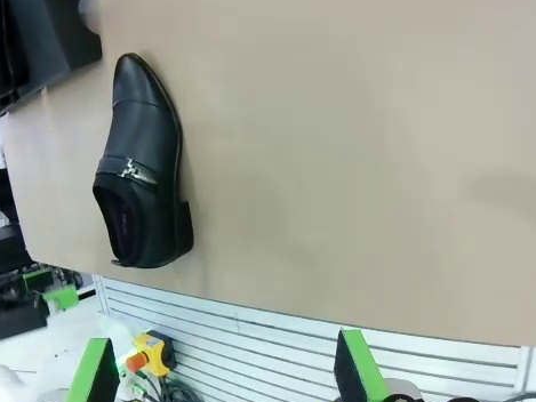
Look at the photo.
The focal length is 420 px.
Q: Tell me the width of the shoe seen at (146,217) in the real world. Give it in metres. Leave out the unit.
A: 0.099
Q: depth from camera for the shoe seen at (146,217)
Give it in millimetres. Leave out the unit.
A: 480
